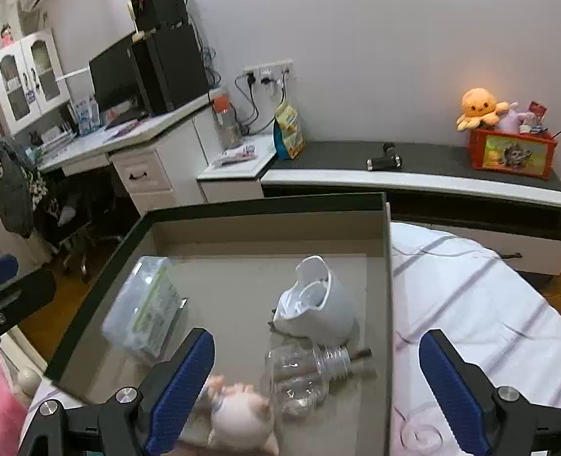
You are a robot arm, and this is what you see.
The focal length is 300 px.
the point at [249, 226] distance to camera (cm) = 32.0
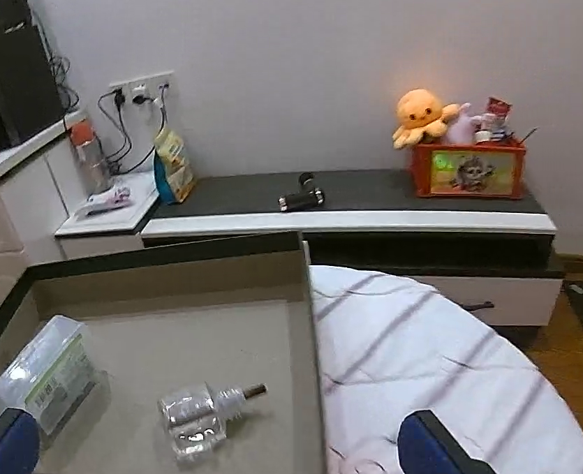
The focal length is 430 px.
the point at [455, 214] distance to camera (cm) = 107.6
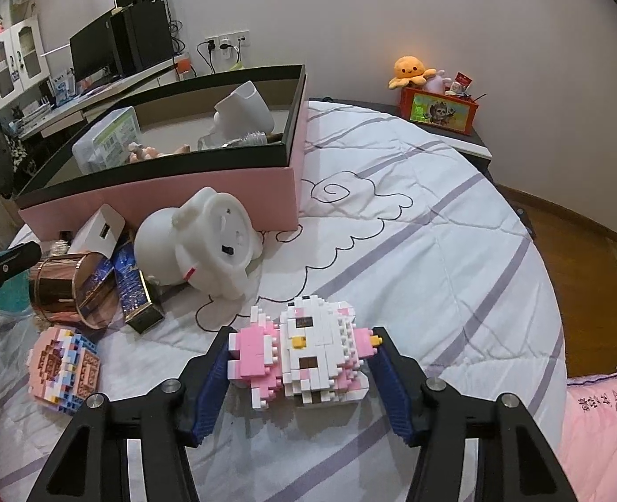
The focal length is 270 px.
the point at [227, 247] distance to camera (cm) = 12.2
